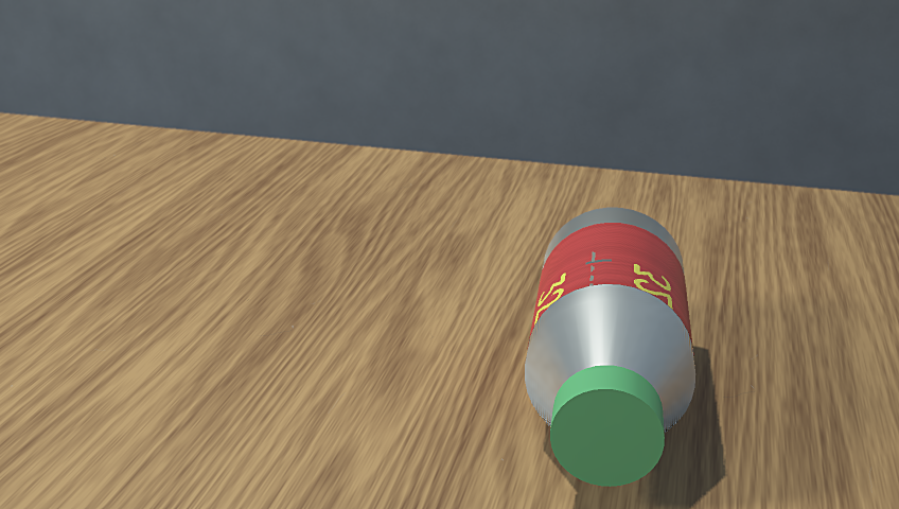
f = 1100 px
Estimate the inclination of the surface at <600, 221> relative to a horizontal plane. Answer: 13 degrees
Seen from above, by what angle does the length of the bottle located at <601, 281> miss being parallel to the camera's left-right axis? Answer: 81 degrees
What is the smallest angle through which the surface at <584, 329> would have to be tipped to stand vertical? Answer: 54 degrees
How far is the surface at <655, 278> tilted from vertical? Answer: 61 degrees
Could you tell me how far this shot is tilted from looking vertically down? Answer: 67 degrees
